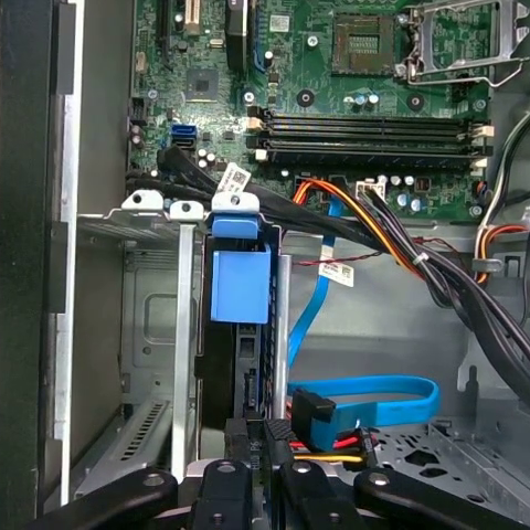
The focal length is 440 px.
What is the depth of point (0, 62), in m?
0.146
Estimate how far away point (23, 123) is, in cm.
14.6
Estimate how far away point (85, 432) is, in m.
0.216
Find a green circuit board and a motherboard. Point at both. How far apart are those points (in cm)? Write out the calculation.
Green circuit board: at (303, 66), depth ~ 30.0 cm
Motherboard: at (290, 91), depth ~ 30.0 cm
Offset across the image ~ 1.9 cm
Depth offset = 30.0 - 30.0 = 0.0 cm
Total distance = sqrt(offset across the image**2 + depth offset**2) = sqrt(1.9**2 + 0.0**2) = 1.9 cm
